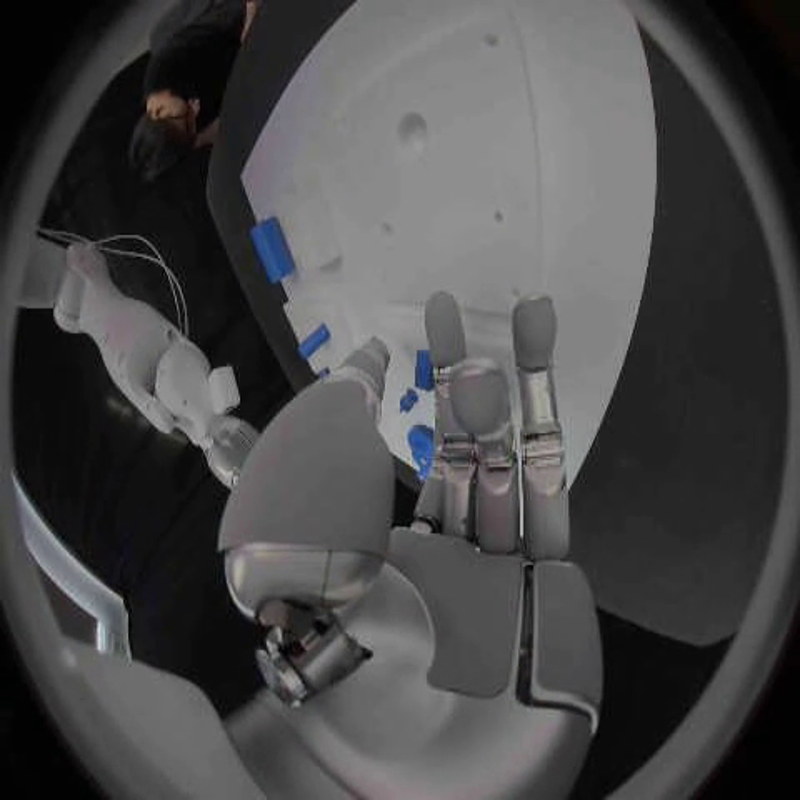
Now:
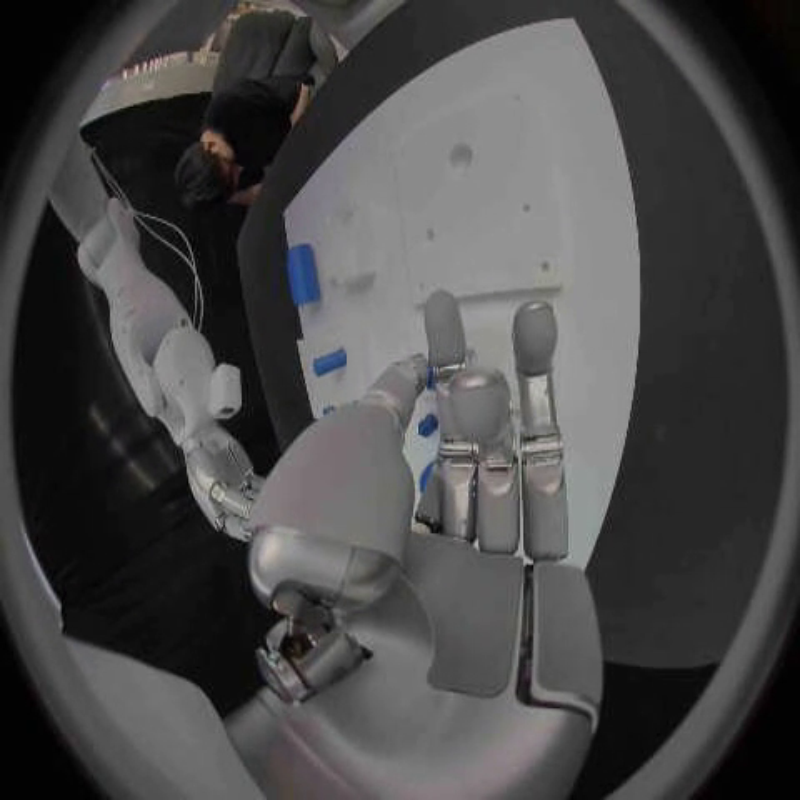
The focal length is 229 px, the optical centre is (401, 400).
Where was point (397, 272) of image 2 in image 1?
[363, 257]
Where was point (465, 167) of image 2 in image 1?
[420, 142]
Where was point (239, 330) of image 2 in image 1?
[230, 281]
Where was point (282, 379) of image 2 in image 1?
[279, 329]
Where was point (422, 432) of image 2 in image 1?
[404, 408]
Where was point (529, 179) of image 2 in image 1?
[506, 170]
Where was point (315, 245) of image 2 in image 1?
[280, 217]
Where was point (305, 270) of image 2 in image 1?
[274, 248]
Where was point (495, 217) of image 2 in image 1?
[461, 218]
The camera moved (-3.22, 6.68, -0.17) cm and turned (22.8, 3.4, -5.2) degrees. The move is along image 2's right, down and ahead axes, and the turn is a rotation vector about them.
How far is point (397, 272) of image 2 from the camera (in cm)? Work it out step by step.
Match in image 1: (363, 257)
Lens distortion: too large to triangulate
Depth ≈ 18.6 cm
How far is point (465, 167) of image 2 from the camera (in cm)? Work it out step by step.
Match in image 1: (420, 142)
Lens distortion: too large to triangulate
Depth ≈ 12.0 cm
